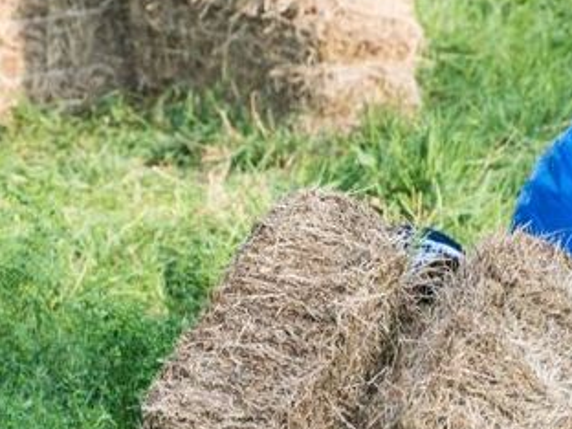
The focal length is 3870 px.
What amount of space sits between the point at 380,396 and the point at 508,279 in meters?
0.62

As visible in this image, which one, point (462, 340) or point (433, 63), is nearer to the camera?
point (462, 340)

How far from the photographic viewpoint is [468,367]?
460 inches

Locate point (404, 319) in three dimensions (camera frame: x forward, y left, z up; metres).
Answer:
(12.88, -0.39, -0.35)

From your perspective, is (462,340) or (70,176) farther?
(70,176)

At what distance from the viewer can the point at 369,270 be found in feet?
40.5

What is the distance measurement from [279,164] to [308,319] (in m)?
10.2

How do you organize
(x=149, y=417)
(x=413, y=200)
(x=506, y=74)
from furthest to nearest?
(x=506, y=74) → (x=413, y=200) → (x=149, y=417)

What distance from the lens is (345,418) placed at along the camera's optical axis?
39.4 ft

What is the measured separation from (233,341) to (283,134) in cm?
1065

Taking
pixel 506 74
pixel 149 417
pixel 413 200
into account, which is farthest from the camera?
pixel 506 74

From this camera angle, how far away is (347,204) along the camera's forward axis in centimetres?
1283

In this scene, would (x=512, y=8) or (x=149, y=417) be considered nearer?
(x=149, y=417)

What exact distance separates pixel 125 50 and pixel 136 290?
714 centimetres

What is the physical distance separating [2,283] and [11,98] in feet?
26.7

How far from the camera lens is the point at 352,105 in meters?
22.8

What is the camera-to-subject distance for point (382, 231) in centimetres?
1273

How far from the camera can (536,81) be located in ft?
76.3

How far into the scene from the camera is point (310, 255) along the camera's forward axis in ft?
40.5

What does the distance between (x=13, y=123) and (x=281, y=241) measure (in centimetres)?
1192

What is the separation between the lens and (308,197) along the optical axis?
505 inches

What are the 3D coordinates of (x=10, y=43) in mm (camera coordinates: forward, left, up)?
(24820, 1770, 1100)

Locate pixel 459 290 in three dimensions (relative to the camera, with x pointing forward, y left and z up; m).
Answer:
(12.43, -0.56, -0.24)
